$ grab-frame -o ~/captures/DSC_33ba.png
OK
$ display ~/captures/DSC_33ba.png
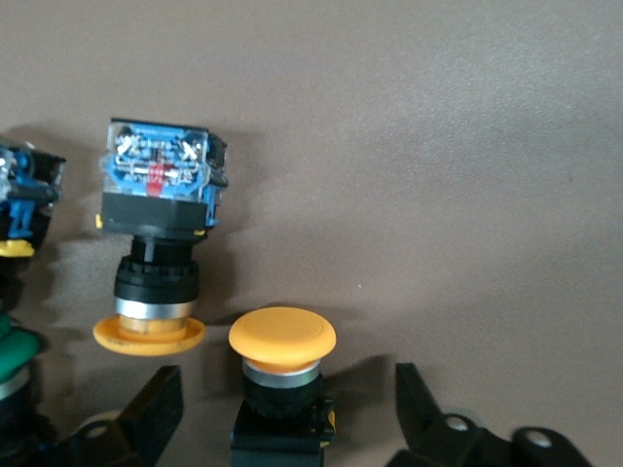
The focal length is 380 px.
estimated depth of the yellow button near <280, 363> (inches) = 5.1
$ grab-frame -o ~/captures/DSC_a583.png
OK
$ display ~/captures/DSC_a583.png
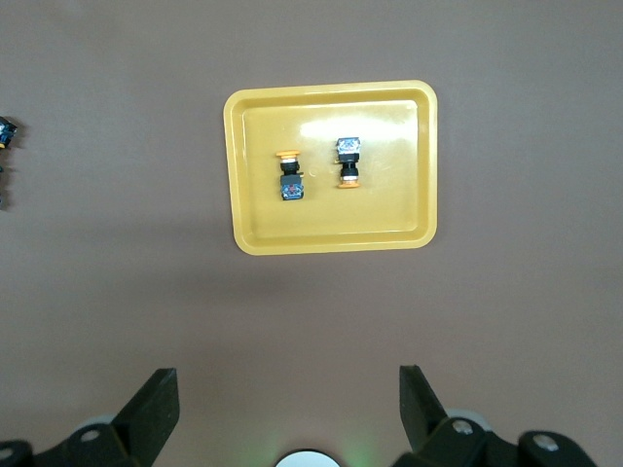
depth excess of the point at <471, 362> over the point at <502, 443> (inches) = 22.6
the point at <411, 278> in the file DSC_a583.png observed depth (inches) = 25.8
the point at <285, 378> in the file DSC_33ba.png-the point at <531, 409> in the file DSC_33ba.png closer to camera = point at <285, 378> in the file DSC_33ba.png
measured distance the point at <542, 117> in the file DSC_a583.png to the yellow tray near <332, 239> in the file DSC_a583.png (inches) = 15.5
